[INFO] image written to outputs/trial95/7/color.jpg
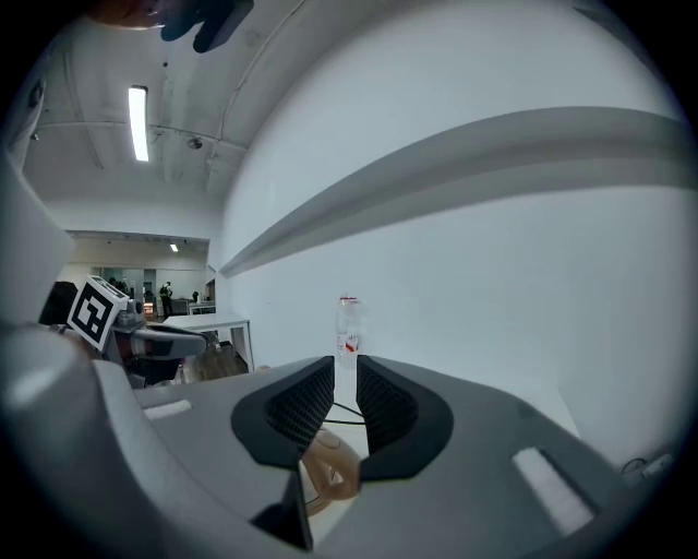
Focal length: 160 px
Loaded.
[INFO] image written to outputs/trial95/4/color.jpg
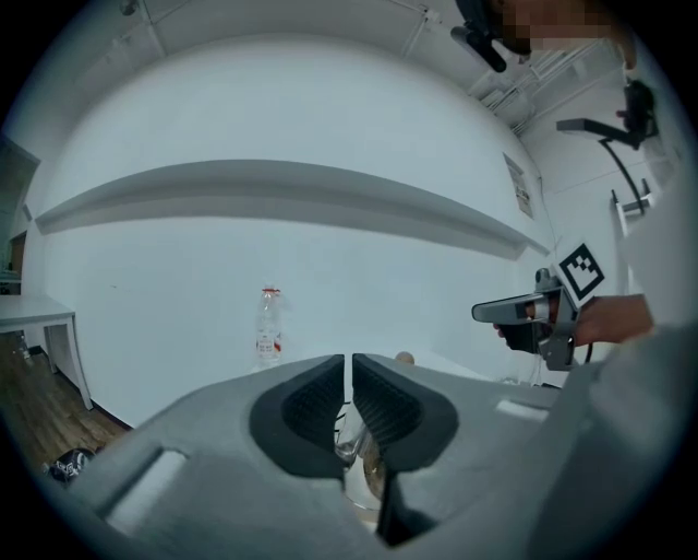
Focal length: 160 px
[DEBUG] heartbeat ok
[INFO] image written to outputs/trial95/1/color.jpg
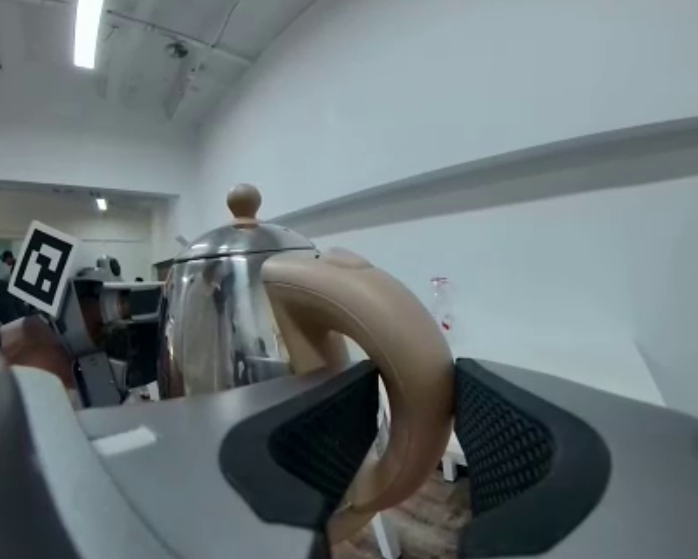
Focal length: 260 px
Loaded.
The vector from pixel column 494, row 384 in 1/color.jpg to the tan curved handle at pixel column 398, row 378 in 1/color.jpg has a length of 3.7 cm.
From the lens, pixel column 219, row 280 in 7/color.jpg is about 230.8 cm away.
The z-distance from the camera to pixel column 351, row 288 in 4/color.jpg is 65.3 cm.
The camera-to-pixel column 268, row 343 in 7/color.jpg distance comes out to 128.7 cm.
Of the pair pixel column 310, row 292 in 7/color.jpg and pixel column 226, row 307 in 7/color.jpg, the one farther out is pixel column 226, row 307 in 7/color.jpg.
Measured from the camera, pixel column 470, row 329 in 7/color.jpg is 41.2 cm away.
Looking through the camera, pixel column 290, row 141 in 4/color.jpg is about 43.0 cm away.
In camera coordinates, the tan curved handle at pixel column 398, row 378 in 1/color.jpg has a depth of 10.2 cm.
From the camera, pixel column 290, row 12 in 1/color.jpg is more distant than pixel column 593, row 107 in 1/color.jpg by 79.3 cm.
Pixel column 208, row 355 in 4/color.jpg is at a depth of 49.0 cm.
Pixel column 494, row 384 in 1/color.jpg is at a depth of 7.8 cm.
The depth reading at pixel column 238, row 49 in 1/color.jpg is 145.1 cm.
